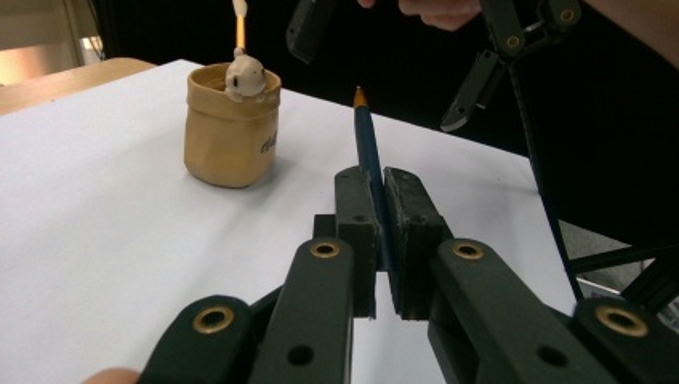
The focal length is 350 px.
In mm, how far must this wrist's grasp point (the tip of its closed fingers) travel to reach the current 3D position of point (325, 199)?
182

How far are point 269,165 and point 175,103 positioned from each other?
0.170 meters

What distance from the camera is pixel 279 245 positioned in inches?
9.51

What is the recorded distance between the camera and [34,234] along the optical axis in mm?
211

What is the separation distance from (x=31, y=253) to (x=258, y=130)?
0.158 metres

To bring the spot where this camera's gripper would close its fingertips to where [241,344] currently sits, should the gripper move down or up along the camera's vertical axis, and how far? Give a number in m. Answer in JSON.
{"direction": "down", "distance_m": 0.016}

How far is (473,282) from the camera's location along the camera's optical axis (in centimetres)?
6.5

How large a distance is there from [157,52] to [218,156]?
1261 millimetres

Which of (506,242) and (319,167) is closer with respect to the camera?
(506,242)

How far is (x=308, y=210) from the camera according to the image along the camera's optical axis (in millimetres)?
277

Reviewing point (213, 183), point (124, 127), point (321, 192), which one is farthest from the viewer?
point (124, 127)

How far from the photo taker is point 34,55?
1514mm

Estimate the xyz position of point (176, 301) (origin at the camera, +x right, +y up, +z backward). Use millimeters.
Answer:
(-90, -61, -193)

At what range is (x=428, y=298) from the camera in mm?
84

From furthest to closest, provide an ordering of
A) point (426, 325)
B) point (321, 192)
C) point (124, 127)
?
1. point (124, 127)
2. point (321, 192)
3. point (426, 325)

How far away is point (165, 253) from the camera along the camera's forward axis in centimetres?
21.8

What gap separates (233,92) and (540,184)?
0.312 meters

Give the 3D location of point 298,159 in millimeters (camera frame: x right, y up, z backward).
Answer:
(-39, 32, -336)

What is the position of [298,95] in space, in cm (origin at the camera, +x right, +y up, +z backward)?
(-5.4, 13.0, -46.4)

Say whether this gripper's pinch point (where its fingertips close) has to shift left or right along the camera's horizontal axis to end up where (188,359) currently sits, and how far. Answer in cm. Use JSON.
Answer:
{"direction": "left", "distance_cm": 3.2}

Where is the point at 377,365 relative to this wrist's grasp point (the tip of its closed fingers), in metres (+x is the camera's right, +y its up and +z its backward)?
(0.010, -0.085, -0.070)

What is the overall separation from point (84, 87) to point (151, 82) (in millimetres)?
86

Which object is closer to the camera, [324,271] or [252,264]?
[324,271]

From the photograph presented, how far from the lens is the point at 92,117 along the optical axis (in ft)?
1.088

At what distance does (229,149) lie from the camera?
26.1cm

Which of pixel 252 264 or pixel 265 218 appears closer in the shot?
pixel 252 264

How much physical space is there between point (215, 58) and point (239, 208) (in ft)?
3.688
